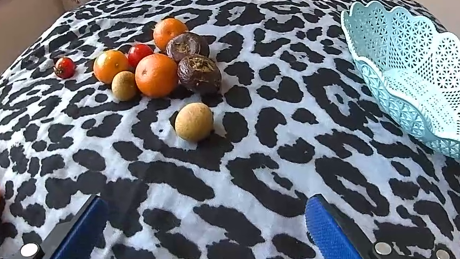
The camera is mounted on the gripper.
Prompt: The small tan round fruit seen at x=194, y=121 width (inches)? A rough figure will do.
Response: My estimate is 1 inch.

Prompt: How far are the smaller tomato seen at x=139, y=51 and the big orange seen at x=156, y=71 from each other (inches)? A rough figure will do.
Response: Close to 2 inches.

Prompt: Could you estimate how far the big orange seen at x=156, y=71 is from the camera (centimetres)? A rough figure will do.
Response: It's about 20 centimetres away.

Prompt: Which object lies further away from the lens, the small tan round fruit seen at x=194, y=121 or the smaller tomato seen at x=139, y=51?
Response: Farther: the smaller tomato

